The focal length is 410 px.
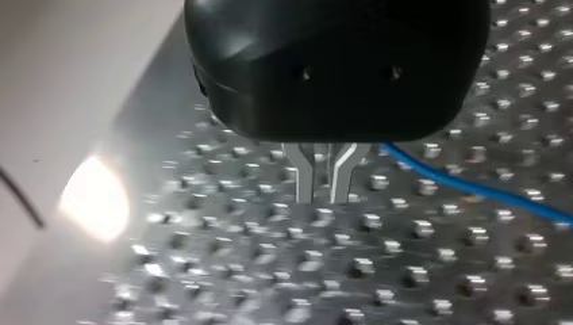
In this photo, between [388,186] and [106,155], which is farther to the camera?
[106,155]

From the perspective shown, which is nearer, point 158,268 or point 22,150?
point 158,268

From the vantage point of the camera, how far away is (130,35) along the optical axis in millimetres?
286

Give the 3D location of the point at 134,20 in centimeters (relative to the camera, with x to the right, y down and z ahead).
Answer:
(-11.3, -11.1, 29.7)

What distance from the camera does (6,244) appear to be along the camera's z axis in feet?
0.67

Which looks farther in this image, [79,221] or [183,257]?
[79,221]

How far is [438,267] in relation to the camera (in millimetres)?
156

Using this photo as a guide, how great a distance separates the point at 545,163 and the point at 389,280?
0.08 meters

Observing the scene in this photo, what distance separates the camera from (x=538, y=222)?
159 millimetres

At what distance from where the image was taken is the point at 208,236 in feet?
0.60

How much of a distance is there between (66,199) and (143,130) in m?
0.05

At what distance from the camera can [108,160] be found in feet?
0.72

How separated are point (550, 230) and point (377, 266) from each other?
66 millimetres

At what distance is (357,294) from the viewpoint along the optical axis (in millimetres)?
156

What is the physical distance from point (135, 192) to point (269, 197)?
0.07 m

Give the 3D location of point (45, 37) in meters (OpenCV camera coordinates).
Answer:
(-0.183, -0.103, 0.307)

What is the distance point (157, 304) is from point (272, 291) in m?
0.05

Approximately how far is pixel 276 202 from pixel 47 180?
128 millimetres

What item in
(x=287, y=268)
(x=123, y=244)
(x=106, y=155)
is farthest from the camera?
(x=106, y=155)

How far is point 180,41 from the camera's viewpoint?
0.884 feet

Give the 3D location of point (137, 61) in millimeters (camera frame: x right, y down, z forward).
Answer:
(-100, -74, 267)

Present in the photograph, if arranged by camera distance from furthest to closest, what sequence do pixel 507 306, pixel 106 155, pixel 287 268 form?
pixel 106 155 > pixel 287 268 > pixel 507 306

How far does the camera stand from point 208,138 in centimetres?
21.5
